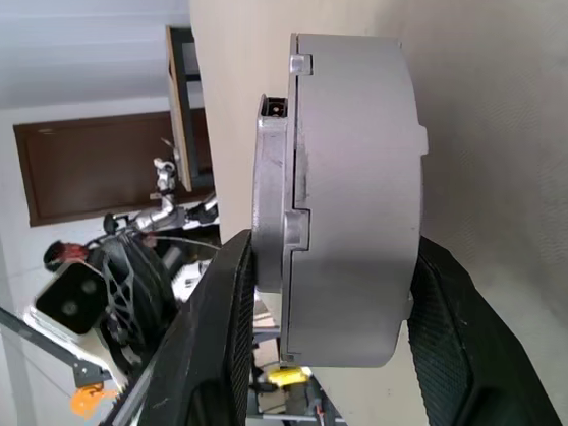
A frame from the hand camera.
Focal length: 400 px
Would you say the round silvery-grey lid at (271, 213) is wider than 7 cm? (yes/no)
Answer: No.
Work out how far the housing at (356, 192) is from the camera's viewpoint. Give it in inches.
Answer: ~2.9 in.
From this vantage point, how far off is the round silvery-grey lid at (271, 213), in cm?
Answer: ~8.6 cm.
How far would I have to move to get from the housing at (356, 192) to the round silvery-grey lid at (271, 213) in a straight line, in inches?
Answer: ~0.8 in.
